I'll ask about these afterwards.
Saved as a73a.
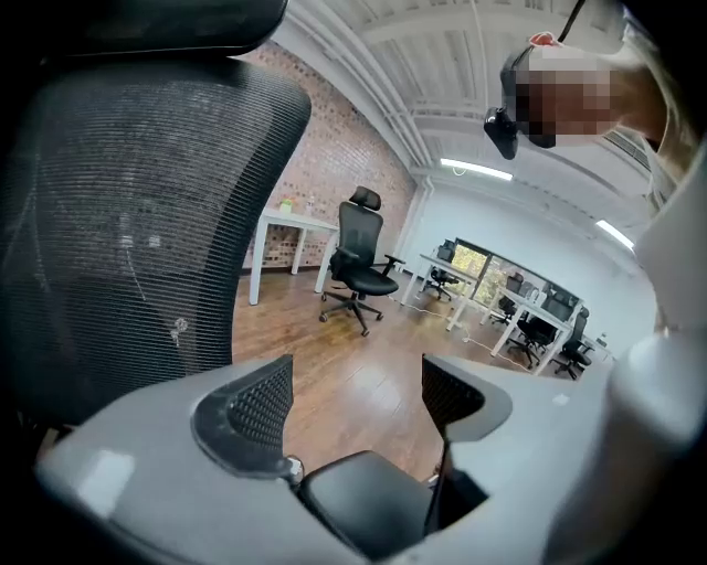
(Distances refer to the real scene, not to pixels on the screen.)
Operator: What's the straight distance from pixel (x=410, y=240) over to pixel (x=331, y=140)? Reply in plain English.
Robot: Close to 10.0 ft.
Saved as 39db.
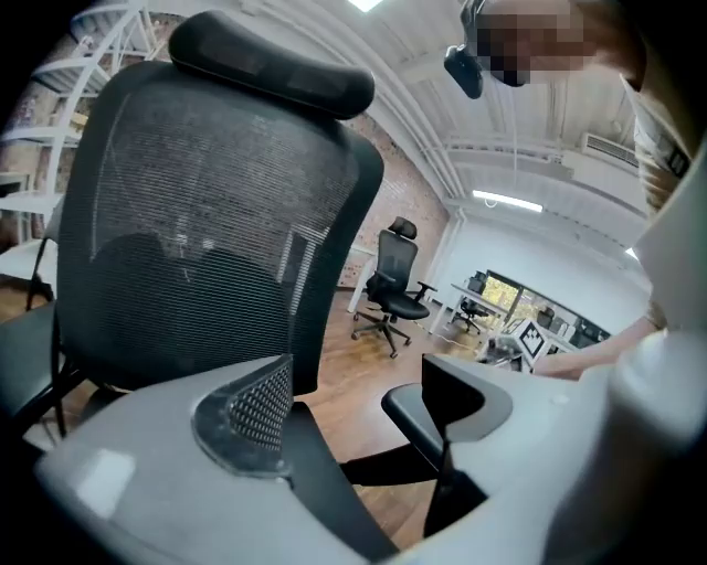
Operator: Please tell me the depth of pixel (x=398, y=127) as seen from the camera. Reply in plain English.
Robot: That's 6.1 ft.
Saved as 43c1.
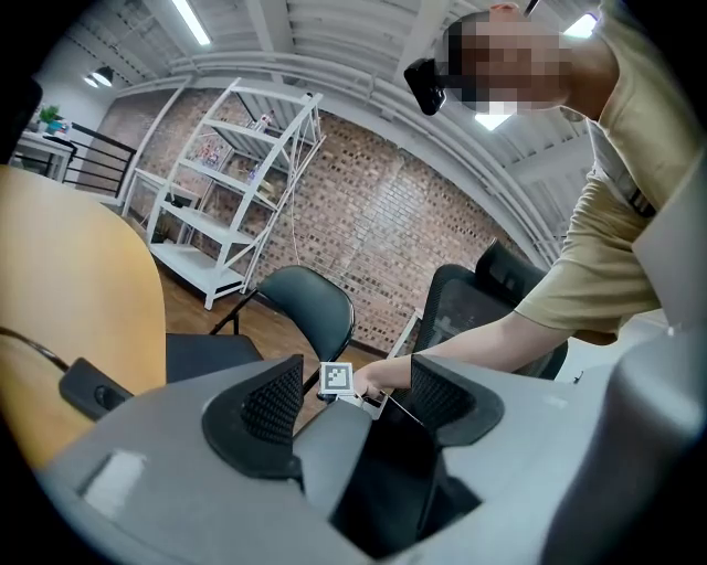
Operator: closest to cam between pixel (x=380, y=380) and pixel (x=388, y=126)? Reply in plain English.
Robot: I'd say pixel (x=380, y=380).
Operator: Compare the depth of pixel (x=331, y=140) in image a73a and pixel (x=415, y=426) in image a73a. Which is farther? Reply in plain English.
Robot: My answer is pixel (x=331, y=140) in image a73a.
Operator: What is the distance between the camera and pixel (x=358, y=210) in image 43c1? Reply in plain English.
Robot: 5.5 ft, roughly.
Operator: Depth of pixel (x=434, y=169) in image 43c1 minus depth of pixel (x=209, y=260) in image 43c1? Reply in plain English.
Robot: That's about 0.9 ft.
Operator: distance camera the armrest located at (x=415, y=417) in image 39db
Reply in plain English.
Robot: 0.5 ft.
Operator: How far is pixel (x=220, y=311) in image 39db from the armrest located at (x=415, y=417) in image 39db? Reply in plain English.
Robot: Close to 0.9 ft.
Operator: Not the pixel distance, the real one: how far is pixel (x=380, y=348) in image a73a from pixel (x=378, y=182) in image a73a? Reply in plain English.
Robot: The distance is about 8.7 ft.
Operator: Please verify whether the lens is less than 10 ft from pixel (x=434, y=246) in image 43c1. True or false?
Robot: True
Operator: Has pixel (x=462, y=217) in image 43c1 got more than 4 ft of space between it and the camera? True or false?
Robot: True
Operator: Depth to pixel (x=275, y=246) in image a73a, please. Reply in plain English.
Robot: Roughly 5.7 ft from the viewpoint.
